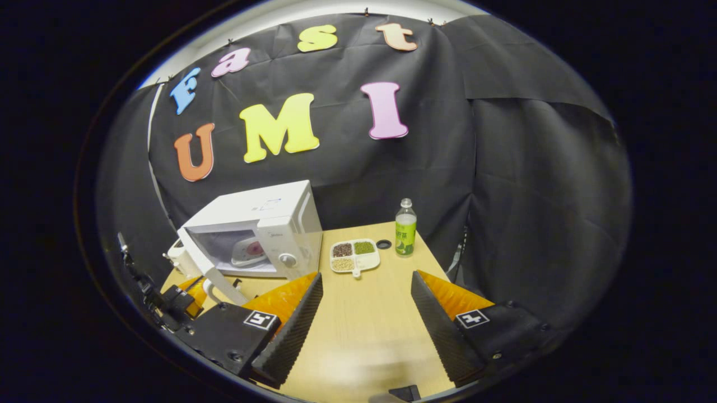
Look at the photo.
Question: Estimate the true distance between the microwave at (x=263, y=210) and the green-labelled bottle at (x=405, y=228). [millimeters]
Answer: 383

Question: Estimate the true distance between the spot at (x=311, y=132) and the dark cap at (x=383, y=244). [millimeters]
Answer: 594

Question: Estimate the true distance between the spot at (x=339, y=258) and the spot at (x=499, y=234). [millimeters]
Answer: 707

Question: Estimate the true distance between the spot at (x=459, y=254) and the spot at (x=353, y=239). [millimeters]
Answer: 812

